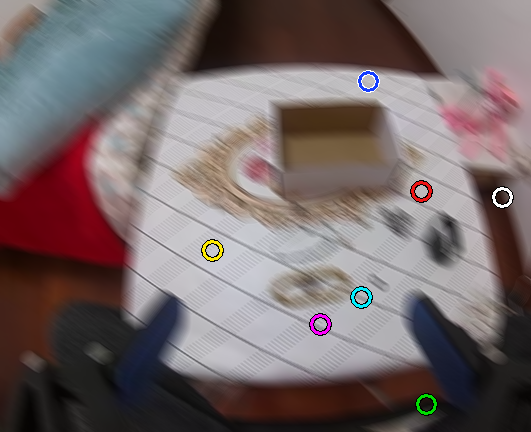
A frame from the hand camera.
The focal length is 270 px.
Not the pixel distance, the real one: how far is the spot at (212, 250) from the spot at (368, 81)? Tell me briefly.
Estimated: 17.8 inches.
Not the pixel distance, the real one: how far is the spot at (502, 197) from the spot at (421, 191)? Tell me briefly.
About 28.8 inches, straight-line.
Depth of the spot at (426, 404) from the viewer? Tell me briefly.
Around 11.3 inches.
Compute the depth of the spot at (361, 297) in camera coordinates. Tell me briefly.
Its depth is about 13.0 inches.
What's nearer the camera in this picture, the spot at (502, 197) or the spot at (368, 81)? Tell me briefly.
Closer: the spot at (368, 81)
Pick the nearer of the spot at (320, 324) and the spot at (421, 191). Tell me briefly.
It looks like the spot at (320, 324) is nearer.
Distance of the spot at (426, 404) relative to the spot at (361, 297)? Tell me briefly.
roughly 8.7 inches
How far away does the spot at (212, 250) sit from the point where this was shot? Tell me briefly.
Around 14.8 inches.
